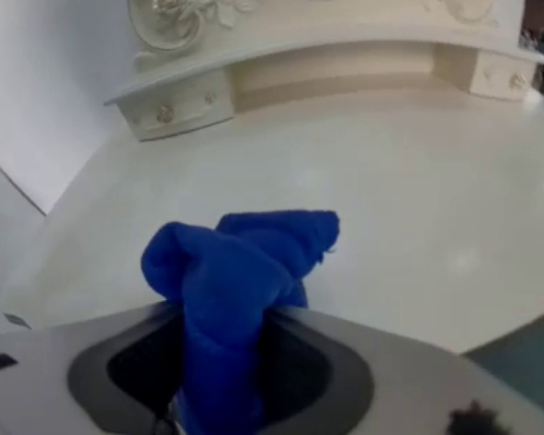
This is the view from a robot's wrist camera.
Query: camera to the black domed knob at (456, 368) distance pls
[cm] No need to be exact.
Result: I can't find the black domed knob in this picture.
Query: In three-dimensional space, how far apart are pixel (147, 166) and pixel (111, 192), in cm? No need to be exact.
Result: The distance is about 6 cm.
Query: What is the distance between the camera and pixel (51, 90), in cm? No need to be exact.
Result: It's about 28 cm away.
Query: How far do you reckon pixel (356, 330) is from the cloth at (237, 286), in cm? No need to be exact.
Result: I'd say 5 cm.
